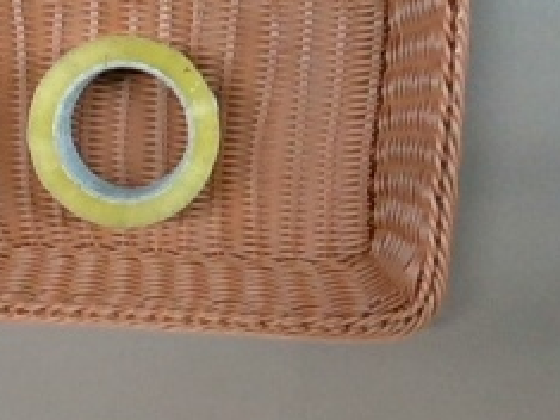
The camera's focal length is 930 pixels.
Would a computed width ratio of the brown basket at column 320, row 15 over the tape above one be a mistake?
no
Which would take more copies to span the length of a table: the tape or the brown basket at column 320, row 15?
the tape
